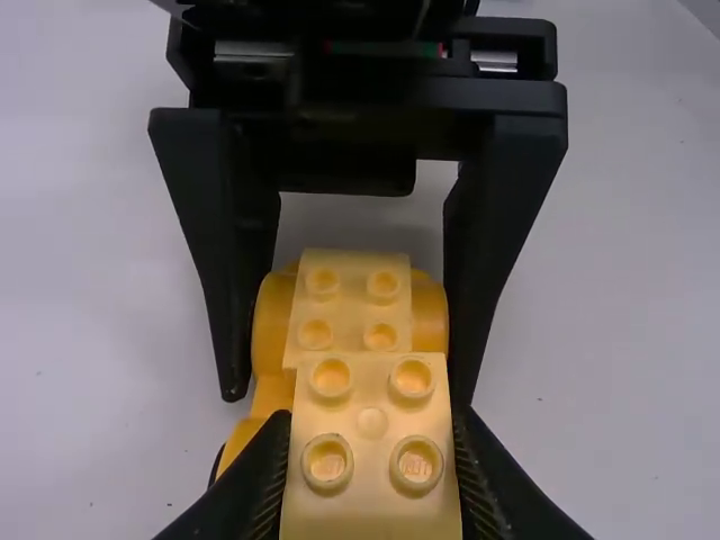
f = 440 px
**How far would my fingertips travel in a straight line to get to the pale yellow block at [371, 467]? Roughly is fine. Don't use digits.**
eleven millimetres

